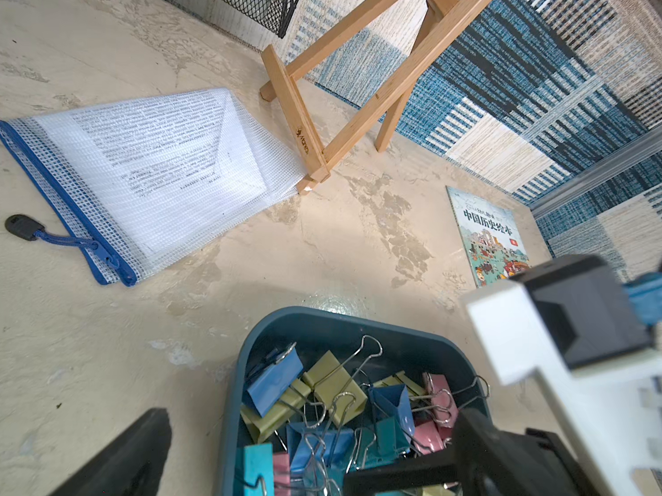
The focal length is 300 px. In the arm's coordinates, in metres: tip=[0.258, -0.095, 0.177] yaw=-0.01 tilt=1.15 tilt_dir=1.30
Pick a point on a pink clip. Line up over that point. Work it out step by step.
Pink clip: at (280, 458)
Spot straight below the gripper: (229, 444)
Gap right in the picture: about 0.050 m
Gap up in the picture: about -0.003 m
Picture right, in the arm's axes = (cos(yaw), sin(yaw)) = (cos(-0.01), sin(-0.01)) = (1.000, -0.010)
Picture up, in the arm's axes = (-sin(yaw), cos(yaw)) = (0.010, 1.000)
Move = gap right * picture right + gap up * picture up = 0.050 * (1.000, -0.010) + (-0.003) * (0.010, 1.000) = (0.050, -0.004) m
Target = tip + move = (0.258, -0.095) + (0.050, -0.004) = (0.308, -0.099) m
Distance to move = sqrt(0.050^2 + (-0.004)^2) = 0.050 m
Lined up to begin with (within 0.02 m)? 0.050 >= 0.02, so no
